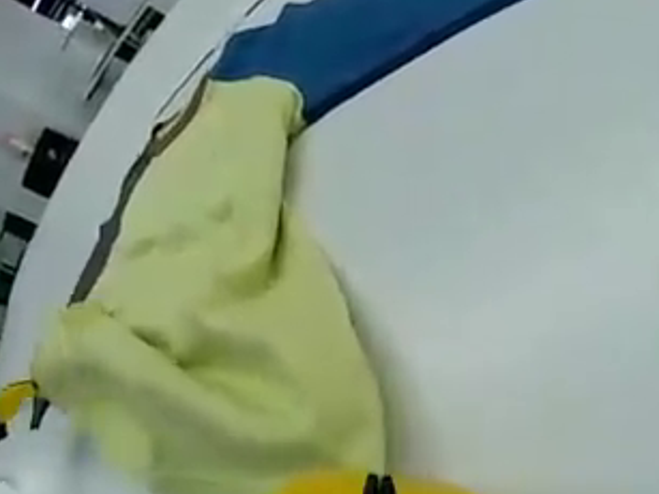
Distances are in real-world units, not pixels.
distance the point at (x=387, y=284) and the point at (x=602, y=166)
8.6 cm.
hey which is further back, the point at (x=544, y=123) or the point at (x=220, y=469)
The point at (x=220, y=469).
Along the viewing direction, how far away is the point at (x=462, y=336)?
13.4 cm.
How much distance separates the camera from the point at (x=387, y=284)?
16.3 cm.
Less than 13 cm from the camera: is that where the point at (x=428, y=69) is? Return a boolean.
False
